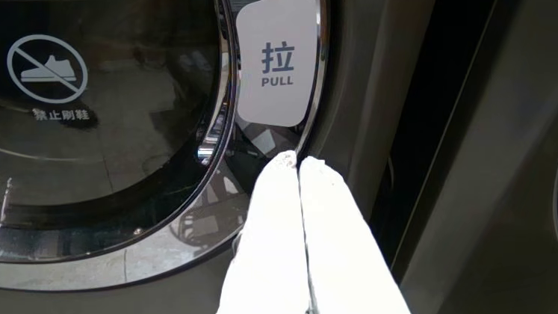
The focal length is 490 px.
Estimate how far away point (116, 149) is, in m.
0.39
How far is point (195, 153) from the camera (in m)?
0.39
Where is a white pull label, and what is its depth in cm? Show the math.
Position in the image: (277, 26)
Edge pixels: (241, 57), (316, 57)
Size in the image = 316 − 241 = 75 px
True size ≈ 4.9 cm
Depth = focal length × true size / size in the image = 490 × 4.9 / 75 = 32.0 cm
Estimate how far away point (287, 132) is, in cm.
36.5
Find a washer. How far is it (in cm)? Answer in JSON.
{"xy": [11, 211], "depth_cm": 45.0}
